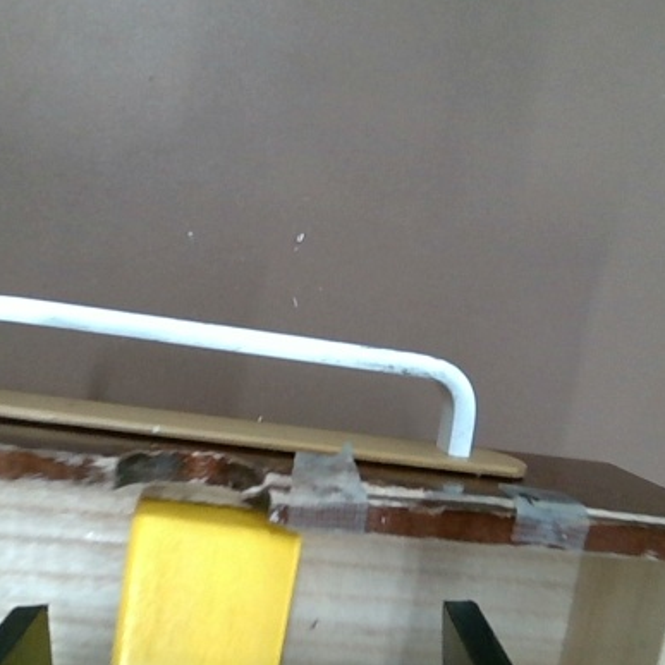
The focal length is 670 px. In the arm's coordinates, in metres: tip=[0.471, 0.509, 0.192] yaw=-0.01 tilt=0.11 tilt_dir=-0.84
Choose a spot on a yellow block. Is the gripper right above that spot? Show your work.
Yellow block: pixel (208, 579)
Spot straight below the gripper: (246, 571)
Error right in the image ≈ -0.011 m
Error up in the image ≈ -0.002 m
Image right, in the arm's axes = (cos(yaw), sin(yaw)) = (cos(-0.01), sin(-0.01)) = (1.000, -0.010)
Image up, in the arm's axes = (-sin(yaw), cos(yaw)) = (0.010, 1.000)
Move = error right × image right + error up × image up = -0.011 × (1.000, -0.010) + (-0.002) × (0.010, 1.000) = (-0.011, -0.002) m
New position = tip + move = (0.471, 0.509) + (-0.011, -0.002) = (0.460, 0.507) m
Length of the move = √((-0.011)² + (-0.002)²) = 0.011 m
Lined up (within 0.02 m)? 0.011 < 0.02, so yes
